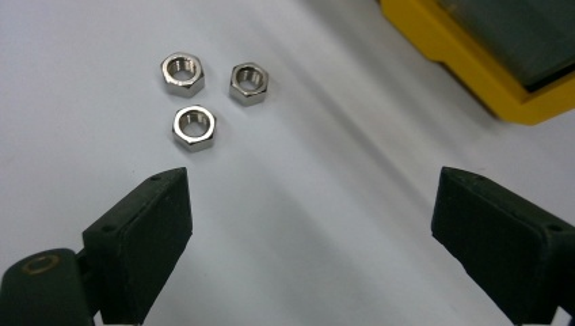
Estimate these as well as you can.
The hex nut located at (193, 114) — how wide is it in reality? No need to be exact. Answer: 2 cm
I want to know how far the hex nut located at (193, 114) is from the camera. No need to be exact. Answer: 16 cm
